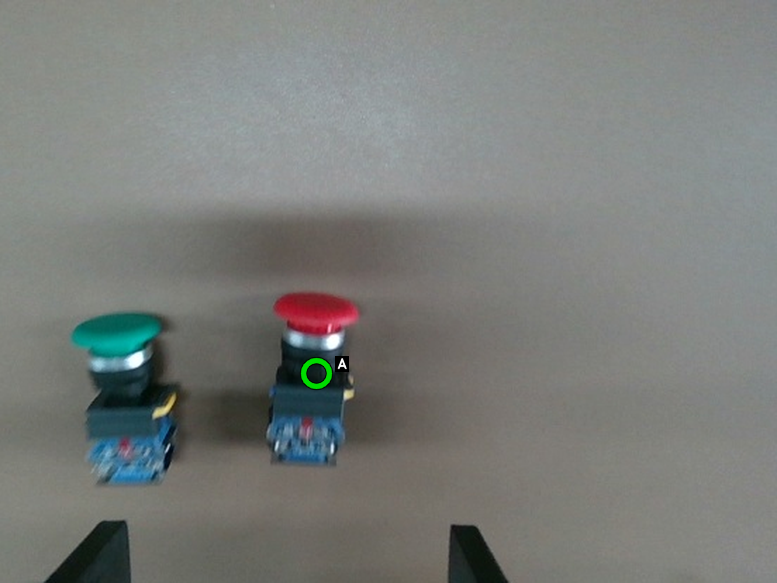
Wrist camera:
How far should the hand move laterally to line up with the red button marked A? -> Right by 0.5 centimeters
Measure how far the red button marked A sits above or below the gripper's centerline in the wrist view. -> Up by 3.4 centimeters
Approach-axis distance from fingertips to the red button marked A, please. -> 9.3 centimeters
